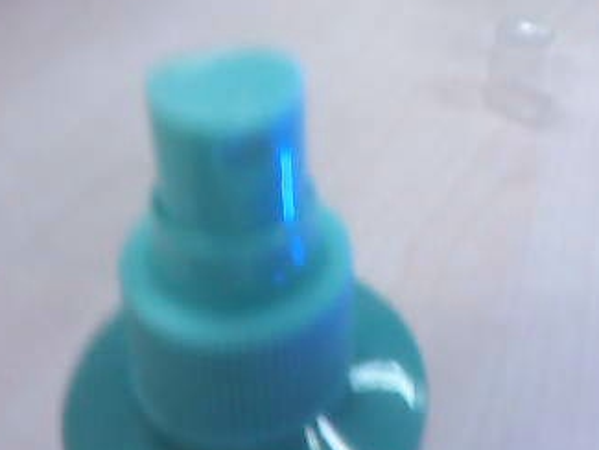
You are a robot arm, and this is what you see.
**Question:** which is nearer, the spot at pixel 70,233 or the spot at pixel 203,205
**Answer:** the spot at pixel 203,205

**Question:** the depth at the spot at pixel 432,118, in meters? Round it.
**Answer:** 0.26 m

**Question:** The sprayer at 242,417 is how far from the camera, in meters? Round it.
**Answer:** 0.09 m

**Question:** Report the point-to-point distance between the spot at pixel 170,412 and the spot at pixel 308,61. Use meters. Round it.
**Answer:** 0.21 m

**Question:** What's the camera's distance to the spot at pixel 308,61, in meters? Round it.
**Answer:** 0.28 m

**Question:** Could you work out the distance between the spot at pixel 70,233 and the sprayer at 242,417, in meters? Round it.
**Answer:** 0.15 m

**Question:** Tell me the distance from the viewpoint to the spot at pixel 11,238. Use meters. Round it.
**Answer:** 0.23 m

